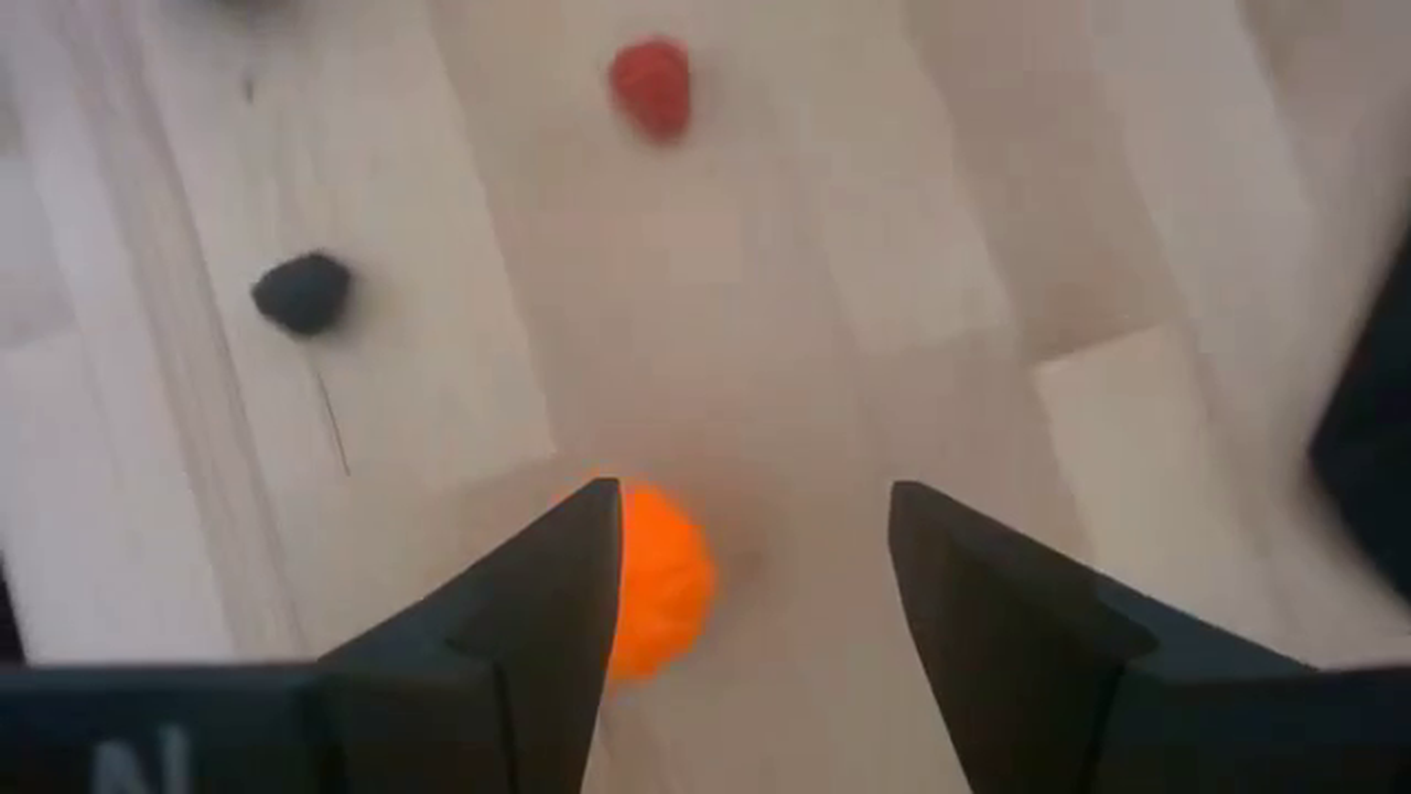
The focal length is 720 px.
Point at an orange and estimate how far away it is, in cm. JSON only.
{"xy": [658, 578], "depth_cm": 18.0}
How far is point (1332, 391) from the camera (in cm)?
20.3
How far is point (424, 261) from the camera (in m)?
0.22
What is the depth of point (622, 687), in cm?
21.4
